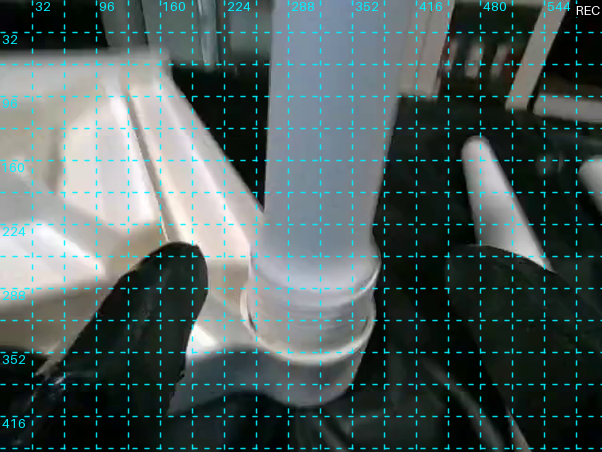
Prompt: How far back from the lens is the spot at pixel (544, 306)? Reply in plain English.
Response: Maybe 7.1 cm.

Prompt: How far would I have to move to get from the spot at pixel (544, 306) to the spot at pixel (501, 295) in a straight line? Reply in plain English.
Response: Roughly 1.0 cm in a straight line.

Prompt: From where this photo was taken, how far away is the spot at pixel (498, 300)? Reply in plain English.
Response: It's 8.2 cm away.

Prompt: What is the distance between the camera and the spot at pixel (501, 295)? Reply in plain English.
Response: It's roughly 8.1 cm from the lens.

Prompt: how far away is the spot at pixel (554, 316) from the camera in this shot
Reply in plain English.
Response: 6.9 cm.

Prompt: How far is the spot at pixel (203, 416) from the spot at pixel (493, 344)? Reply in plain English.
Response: Around 9.2 cm, point to point.

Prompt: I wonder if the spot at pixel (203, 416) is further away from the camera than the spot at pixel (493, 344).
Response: Yes.

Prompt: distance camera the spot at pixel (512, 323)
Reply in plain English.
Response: That's 7.8 cm.

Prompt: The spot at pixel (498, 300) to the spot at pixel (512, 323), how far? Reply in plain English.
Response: It comes to 0.6 cm.

